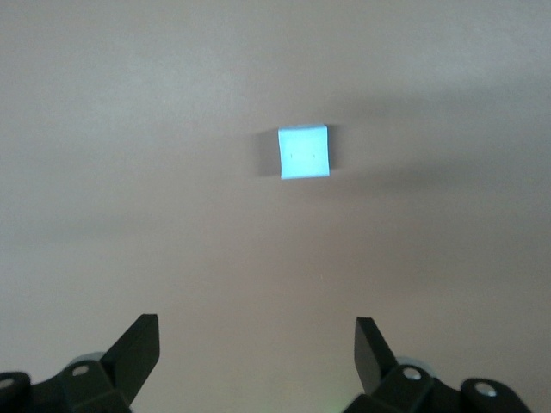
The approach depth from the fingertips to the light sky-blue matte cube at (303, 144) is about 0.253 meters.
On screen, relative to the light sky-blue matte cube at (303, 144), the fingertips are lower.
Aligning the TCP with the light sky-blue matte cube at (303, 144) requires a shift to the right.
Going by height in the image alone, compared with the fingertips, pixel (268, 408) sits lower.
